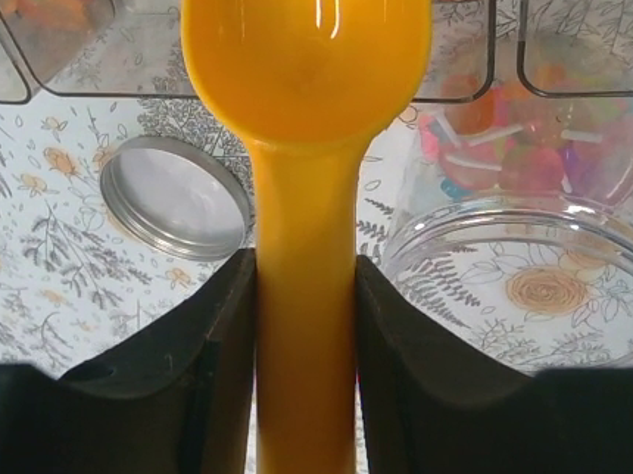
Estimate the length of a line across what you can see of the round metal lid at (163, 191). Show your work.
Actual size ≈ 8.6 cm
Edge pixels: (107, 163), (246, 233)
Size in the image = √((246 - 107)² + (233 - 163)²) = 156 px
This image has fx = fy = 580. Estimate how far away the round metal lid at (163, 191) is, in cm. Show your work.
Distance = focal length × actual size / size in the image = 580 × 8.6 / 156 = 32.0 cm
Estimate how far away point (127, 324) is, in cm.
45.6
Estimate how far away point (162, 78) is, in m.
0.269
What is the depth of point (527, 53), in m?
0.204
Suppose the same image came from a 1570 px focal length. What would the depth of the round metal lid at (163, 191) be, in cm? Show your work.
Distance = focal length × actual size / size in the image = 1570 × 8.6 / 156 = 86.6 cm
